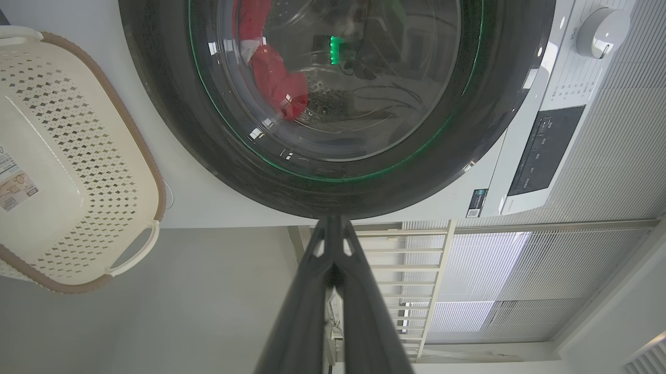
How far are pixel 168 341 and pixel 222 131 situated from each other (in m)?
0.60

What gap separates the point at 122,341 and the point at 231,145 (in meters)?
0.48

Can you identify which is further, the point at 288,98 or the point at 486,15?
the point at 288,98

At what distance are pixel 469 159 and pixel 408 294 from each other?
1.68 meters

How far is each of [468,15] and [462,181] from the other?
0.22 metres

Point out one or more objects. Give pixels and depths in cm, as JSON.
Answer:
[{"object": "door", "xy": [364, 197], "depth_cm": 40.5}, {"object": "basket", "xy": [78, 156], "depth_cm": 39.5}, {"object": "clothes", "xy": [276, 78], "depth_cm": 39.5}]

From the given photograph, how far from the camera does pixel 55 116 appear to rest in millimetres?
355

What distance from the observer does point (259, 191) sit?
39.4 centimetres

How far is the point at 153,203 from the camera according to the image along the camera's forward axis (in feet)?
1.43

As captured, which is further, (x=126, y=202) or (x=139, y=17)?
(x=126, y=202)

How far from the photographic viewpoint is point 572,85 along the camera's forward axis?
31.8 cm

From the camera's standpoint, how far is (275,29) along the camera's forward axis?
1.160 feet

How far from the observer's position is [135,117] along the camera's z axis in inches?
15.24

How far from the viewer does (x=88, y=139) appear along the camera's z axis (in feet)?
1.26

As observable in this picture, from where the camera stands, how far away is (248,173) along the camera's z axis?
15.18 inches

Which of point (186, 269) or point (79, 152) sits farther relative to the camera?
point (186, 269)

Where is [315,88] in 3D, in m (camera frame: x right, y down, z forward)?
(-0.030, -0.179, 0.408)

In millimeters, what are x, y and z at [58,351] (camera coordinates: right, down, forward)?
(-444, 247, 373)
